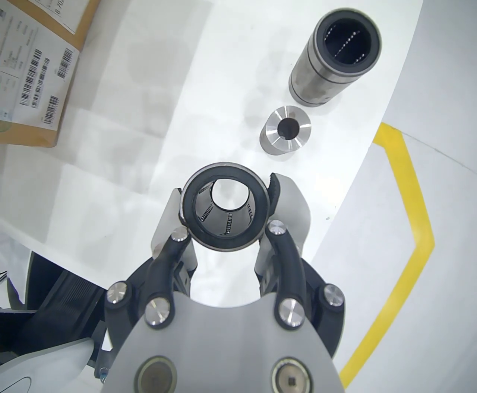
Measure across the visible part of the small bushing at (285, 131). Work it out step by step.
Real size ≈ 3.8 cm
Edge pixels: (266, 121), (306, 142)
Apparent size = sqrt((306 - 266)^2 + (142 - 121)^2) = 45 px
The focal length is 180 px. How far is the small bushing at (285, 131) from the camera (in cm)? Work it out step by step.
Distance = focal length * real size / apparent size = 180 * 3.8 / 45 = 15.2 cm
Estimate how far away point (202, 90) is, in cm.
19.5
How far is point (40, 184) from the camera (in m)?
0.223
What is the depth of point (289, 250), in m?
0.077
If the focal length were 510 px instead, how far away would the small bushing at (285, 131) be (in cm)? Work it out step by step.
Distance = focal length * real size / apparent size = 510 * 3.8 / 45 = 43.1 cm
